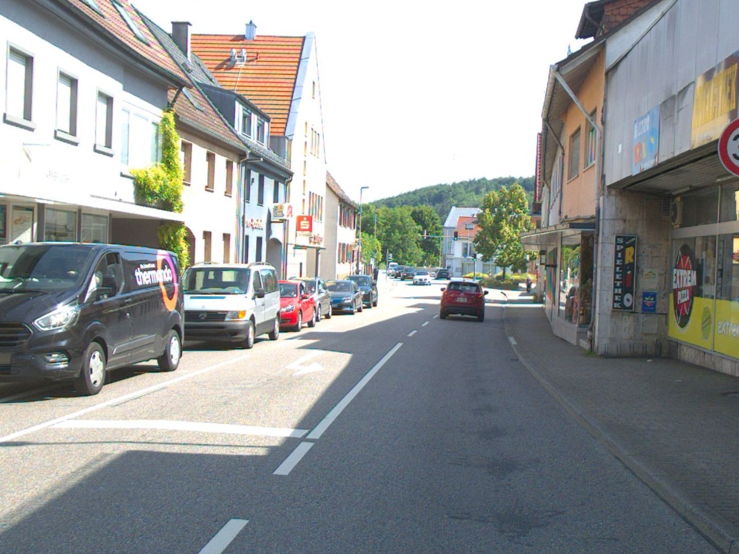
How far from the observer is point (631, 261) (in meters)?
20.4

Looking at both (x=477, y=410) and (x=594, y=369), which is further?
(x=594, y=369)

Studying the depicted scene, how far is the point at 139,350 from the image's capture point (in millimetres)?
13129

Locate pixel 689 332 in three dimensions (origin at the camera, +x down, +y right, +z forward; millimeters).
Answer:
(1125, 6826, 19211)

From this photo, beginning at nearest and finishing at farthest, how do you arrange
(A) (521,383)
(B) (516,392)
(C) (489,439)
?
(C) (489,439), (B) (516,392), (A) (521,383)

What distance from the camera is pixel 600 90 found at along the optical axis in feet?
77.1

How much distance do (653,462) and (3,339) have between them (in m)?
8.18

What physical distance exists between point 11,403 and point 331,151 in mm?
44523

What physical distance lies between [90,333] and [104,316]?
1.02 ft

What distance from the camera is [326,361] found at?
17.2m

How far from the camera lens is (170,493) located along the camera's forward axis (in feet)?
21.6

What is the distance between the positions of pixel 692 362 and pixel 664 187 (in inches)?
145

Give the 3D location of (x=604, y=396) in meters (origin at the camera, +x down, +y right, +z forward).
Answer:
(1.62, 3.32, 12.78)

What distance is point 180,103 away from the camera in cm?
2832

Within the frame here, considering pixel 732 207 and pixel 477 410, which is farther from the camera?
pixel 732 207

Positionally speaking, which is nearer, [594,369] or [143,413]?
[143,413]

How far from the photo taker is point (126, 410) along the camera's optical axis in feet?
35.1

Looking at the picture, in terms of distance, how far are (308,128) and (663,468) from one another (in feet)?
147

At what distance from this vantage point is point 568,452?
347 inches

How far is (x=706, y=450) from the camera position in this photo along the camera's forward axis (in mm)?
8506

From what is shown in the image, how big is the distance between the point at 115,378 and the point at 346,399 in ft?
10.6

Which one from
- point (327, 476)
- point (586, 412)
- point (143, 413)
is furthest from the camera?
point (586, 412)

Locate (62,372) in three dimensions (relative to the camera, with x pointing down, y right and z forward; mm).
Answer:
(1164, -3908, 11830)
